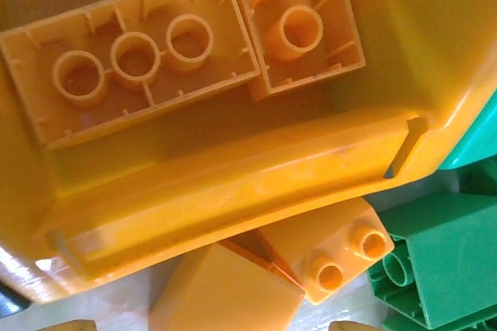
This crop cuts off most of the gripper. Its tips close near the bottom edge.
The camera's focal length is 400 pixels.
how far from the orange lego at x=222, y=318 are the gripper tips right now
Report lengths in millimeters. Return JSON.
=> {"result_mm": 18}
